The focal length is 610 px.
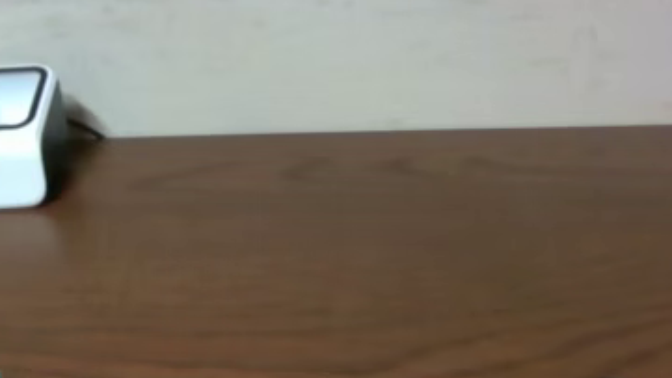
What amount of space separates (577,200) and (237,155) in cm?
29.0

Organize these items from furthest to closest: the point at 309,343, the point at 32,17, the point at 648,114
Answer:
1. the point at 648,114
2. the point at 32,17
3. the point at 309,343

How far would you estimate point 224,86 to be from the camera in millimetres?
577

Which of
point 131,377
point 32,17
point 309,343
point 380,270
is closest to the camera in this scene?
point 131,377

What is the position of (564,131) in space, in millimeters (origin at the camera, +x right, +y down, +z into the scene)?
(218, -55, 615)

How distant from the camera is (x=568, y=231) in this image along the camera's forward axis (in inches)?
17.85

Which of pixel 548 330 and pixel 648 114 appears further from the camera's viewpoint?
pixel 648 114

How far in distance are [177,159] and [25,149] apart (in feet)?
0.47

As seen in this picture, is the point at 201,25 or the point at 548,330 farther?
the point at 201,25

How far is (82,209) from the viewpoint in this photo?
0.47 m

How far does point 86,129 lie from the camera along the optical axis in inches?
23.12

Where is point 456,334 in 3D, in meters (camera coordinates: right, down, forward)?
(0.069, 0.084, 0.354)

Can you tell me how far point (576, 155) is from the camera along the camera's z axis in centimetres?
56.8

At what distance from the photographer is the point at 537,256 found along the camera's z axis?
1.398 ft

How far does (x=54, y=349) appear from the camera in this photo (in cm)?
33.1

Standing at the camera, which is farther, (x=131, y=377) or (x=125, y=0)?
(x=125, y=0)

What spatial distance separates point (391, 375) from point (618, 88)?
0.41m

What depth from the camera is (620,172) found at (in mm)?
539

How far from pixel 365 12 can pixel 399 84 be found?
0.249ft

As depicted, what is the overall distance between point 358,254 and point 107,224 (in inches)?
7.73

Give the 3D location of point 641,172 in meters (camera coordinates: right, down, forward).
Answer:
(0.253, -0.013, 0.539)

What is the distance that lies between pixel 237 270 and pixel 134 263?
0.243 ft

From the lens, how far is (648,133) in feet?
2.00
